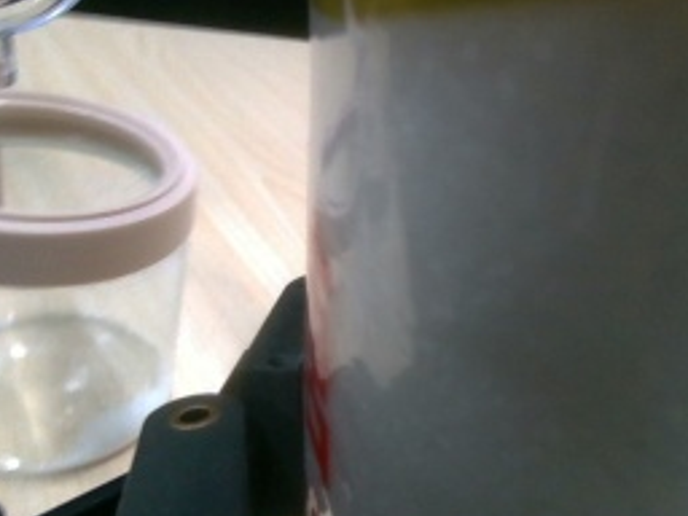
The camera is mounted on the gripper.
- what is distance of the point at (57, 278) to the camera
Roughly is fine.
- The distance between the lens and the point at (57, 278) is 15 centimeters.
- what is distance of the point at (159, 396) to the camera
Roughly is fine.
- The distance between the lens and the point at (159, 396) is 21 centimeters.
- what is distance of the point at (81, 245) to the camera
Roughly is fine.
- The distance between the lens and the point at (81, 245) is 15 centimeters.
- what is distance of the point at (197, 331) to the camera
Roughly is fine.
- The distance between the lens and the point at (197, 331) is 26 centimeters.
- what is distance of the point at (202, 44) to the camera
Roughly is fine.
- The distance between the lens and the point at (202, 44) is 56 centimeters.
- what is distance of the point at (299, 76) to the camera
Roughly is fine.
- The distance between the lens and the point at (299, 76) is 56 centimeters.
